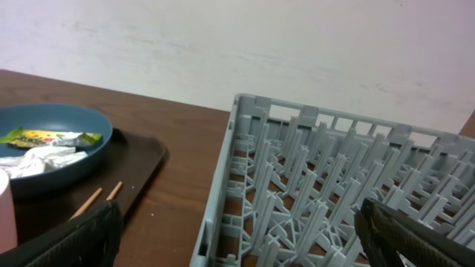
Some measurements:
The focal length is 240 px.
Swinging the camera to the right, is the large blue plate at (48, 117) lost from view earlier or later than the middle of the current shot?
earlier
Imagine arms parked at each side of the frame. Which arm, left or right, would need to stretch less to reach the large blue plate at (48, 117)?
left
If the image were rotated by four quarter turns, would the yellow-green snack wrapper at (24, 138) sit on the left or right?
left
